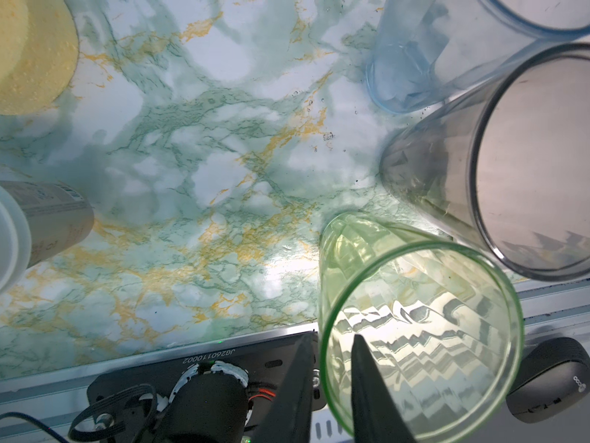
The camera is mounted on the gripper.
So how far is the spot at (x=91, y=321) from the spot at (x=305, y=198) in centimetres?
20.6
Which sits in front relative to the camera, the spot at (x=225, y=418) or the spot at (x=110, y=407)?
spot at (x=225, y=418)
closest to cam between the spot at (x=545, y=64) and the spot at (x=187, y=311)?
spot at (x=545, y=64)
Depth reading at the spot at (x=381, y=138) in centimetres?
21.0
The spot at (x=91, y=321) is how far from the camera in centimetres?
24.4
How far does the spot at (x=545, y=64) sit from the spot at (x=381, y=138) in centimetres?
13.6
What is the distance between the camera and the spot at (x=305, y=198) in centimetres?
22.1
